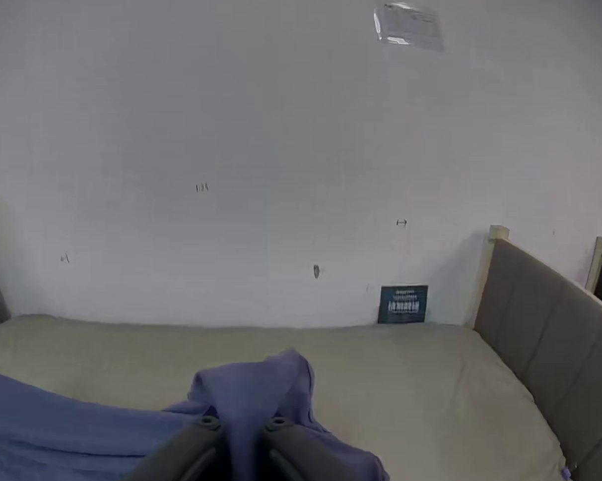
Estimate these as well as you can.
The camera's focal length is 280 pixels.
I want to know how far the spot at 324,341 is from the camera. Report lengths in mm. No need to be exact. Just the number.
823
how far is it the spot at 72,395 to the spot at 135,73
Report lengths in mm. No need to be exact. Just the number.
980
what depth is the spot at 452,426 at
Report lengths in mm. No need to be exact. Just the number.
478
